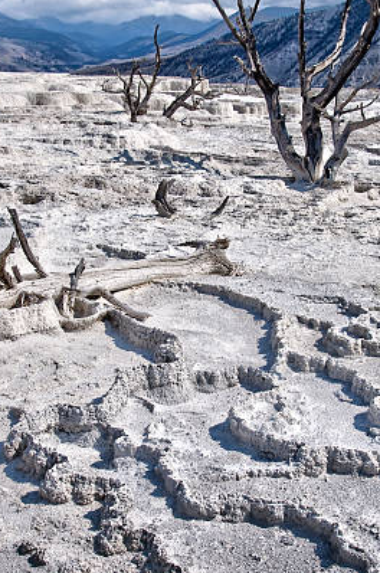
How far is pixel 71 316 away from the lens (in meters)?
4.32

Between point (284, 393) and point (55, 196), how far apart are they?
5212 mm

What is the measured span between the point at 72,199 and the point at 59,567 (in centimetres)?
600

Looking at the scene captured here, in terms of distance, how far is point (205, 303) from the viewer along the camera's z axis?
188 inches

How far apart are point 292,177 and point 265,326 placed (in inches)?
231

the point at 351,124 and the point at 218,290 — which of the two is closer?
the point at 218,290

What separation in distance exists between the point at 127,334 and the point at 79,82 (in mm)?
25660

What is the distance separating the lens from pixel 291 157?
957cm

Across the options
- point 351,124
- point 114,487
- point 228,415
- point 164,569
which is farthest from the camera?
point 351,124

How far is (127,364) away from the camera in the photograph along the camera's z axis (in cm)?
374

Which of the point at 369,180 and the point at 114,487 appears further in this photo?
the point at 369,180

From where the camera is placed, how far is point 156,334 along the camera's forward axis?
395 cm

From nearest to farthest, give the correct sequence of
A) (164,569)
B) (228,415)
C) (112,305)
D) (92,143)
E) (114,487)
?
1. (164,569)
2. (114,487)
3. (228,415)
4. (112,305)
5. (92,143)

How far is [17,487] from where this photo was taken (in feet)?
8.80

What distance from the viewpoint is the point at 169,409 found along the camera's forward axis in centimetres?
325

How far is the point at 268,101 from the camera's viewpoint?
972cm

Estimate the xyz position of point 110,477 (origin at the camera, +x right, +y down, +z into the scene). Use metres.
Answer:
(-0.31, 0.74, 2.67)

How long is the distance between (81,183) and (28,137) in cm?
427

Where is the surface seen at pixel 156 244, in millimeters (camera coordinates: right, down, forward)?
(-299, -375, 6140)

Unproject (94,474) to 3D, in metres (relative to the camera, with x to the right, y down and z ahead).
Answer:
(-0.37, 0.73, 2.69)

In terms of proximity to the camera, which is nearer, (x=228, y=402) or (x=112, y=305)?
(x=228, y=402)

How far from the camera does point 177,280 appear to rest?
201 inches

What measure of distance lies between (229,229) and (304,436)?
157 inches
